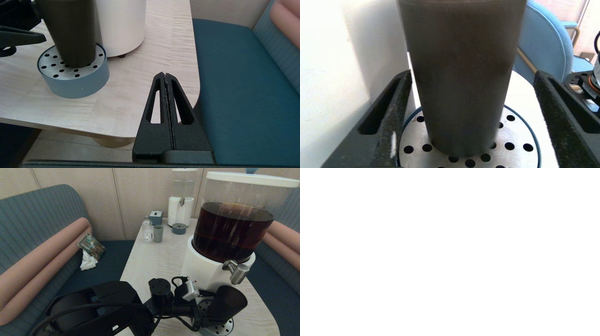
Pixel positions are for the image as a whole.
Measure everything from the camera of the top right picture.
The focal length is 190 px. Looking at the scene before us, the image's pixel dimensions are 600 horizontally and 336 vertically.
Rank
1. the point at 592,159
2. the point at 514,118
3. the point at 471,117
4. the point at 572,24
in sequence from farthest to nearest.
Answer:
the point at 572,24 → the point at 514,118 → the point at 471,117 → the point at 592,159

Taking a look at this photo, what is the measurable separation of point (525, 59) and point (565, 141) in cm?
73.5

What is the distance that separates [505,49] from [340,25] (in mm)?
83

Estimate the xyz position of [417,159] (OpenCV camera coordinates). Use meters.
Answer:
(-0.028, 0.066, 0.167)

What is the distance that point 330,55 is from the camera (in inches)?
3.25

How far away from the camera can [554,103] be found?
0.097 metres

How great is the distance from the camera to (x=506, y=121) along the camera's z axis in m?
0.201

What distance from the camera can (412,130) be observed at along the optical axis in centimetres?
19.2

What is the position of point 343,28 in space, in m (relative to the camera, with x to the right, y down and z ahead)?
(-0.047, -0.025, 0.086)

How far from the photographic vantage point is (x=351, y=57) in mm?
93

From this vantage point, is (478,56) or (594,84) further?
(594,84)

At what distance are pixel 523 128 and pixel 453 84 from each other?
11.5cm

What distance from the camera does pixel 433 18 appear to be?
91mm

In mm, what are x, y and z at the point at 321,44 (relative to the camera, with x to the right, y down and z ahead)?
(-52, -16, 78)

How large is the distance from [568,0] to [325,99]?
1473mm

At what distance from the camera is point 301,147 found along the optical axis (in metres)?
0.083

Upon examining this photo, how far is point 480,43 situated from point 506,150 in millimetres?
117

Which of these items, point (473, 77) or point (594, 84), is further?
point (594, 84)

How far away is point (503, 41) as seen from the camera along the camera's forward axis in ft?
0.339

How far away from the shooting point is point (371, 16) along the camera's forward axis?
0.106 m

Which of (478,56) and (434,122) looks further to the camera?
(434,122)

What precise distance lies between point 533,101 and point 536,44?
456mm

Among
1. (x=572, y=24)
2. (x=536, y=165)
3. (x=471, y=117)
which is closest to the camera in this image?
(x=471, y=117)
